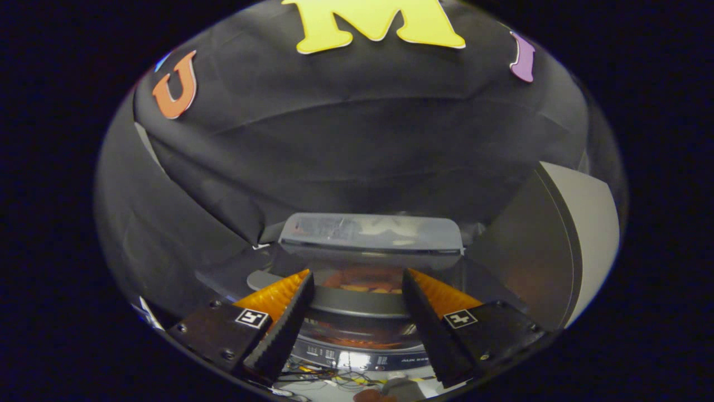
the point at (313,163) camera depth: 0.54 m
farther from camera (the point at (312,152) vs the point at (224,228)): the point at (224,228)
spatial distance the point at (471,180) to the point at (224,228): 1.21 m
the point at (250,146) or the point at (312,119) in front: the point at (312,119)
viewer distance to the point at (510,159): 0.47 m
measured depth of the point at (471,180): 0.59 m
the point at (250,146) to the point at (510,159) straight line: 0.90 m
